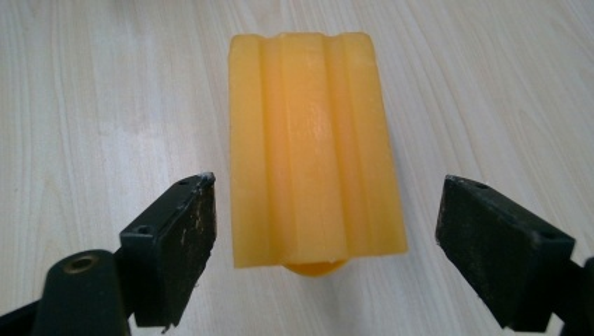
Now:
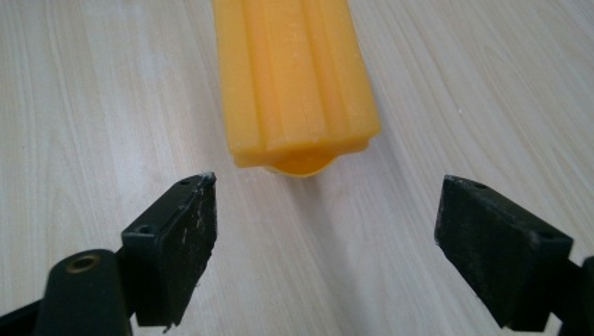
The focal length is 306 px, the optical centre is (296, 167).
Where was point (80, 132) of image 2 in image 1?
[78, 177]
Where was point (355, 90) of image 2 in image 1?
[381, 199]
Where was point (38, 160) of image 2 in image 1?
[31, 205]
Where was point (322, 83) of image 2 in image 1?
[346, 188]
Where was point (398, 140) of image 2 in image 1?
[417, 212]
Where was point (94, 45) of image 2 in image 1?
[100, 79]
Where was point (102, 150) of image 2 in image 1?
[100, 199]
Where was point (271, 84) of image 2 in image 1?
[287, 186]
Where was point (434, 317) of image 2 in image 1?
out of view
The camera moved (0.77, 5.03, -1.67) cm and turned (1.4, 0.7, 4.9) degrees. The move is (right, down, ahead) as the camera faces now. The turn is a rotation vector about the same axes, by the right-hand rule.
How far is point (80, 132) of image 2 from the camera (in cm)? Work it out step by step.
Match in image 1: (78, 177)
Lens distortion: small
Without the rotation = (78, 177) rotated by (-1.4, -0.7, -4.9) degrees = (74, 204)
Shift in y = 204 - 132 = 72 px
Pixels from centre = 204 - 167 = 37 px
Depth = (focal length × move down - pixels from centre × move ahead) / shift = (306 × 5.03 - 37 × (-1.67)) / 72 = (1539.18 - (-61.79)) / 72 = 1600.97 / 72 = 22.2 cm
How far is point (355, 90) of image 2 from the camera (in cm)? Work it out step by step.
Match in image 1: (381, 199)
Lens distortion: small
Without the rotation = (381, 199) rotated by (-1.4, -0.7, -4.9) degrees = (380, 199)
Shift in y = 199 - 90 = 109 px
Pixels from centre = 199 - 167 = 32 px
Depth = (focal length × move down - pixels from centre × move ahead) / shift = (306 × 5.03 - 32 × (-1.67)) / 109 = (1539.18 - (-53.44)) / 109 = 1592.62 / 109 = 14.6 cm
